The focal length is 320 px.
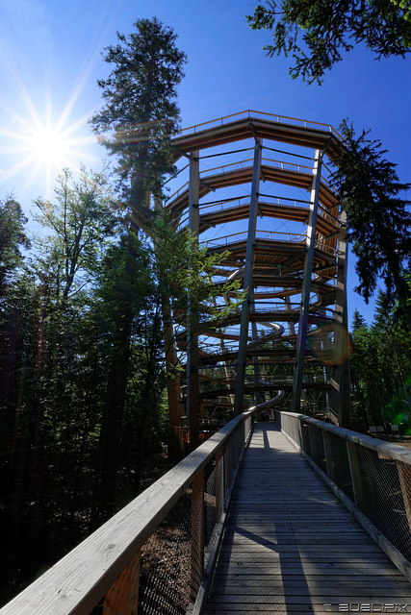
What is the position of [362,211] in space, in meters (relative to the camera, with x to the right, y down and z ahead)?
(7.52, -4.59, 15.29)

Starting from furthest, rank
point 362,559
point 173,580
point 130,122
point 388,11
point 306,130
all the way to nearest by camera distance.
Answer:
point 306,130 > point 130,122 > point 388,11 > point 362,559 > point 173,580

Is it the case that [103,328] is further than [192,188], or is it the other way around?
[192,188]

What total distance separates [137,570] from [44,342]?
768 centimetres

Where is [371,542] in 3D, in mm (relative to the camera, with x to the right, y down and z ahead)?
(1747, 2483, 3367)

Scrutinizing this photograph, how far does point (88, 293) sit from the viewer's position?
34.4ft

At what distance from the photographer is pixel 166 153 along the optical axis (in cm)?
1338

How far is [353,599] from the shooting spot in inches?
97.1

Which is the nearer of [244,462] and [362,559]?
[362,559]

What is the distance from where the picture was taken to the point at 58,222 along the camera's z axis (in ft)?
50.4

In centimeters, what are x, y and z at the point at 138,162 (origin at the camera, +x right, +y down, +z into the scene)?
(-264, -568, 1252)

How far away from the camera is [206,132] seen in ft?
66.7

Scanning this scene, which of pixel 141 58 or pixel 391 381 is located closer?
pixel 141 58

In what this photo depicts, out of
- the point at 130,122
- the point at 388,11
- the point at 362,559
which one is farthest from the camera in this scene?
the point at 130,122

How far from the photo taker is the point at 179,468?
8.01 feet

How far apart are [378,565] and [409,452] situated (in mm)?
1271

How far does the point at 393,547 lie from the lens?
3.01 meters

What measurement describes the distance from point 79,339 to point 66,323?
558mm

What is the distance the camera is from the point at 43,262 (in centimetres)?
1249

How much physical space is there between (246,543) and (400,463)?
195 centimetres

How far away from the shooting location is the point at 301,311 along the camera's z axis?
66.4 ft

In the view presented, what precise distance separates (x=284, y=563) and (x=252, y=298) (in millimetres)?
18918

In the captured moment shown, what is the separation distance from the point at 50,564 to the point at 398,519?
24.0 feet
